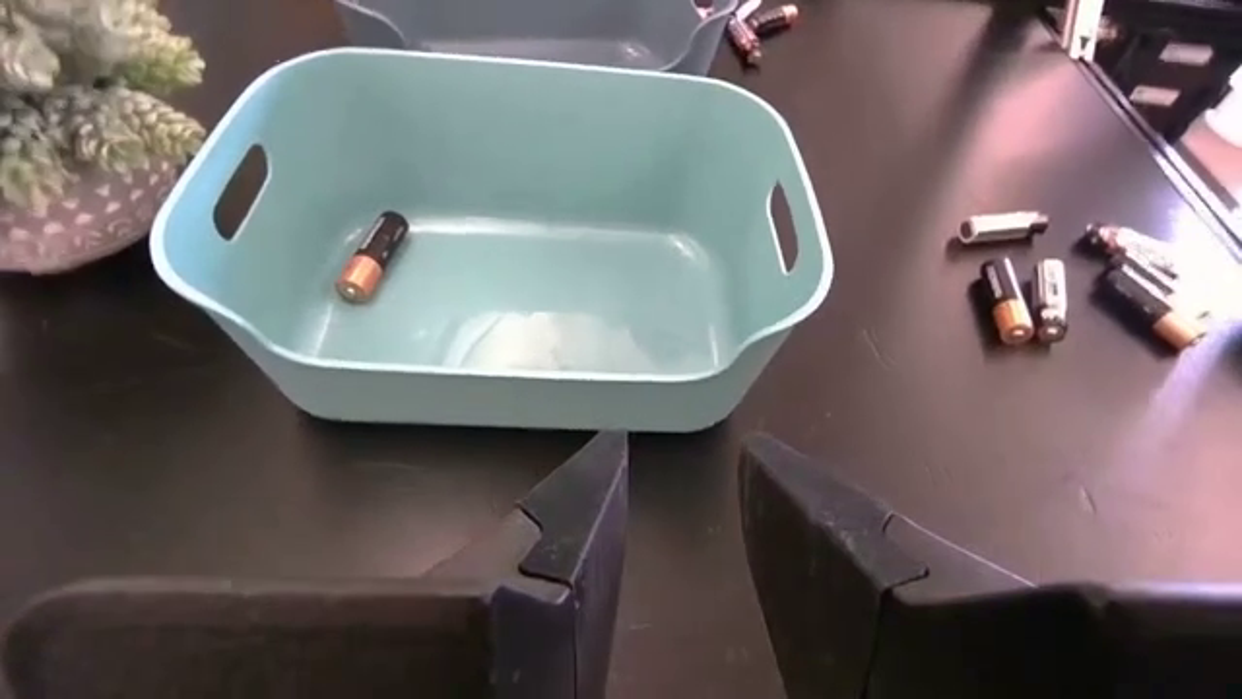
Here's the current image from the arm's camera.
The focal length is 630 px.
Prompt: Would the lighter teal tray at (588,307) turn out narrow enough for fingers spreading to 10 centimetres? Answer yes or no.
Response: No

Prompt: one word, left or right: which side of the silver battery at (1050,292) is the lighter teal tray at (588,307) on in the picture?
Response: Left

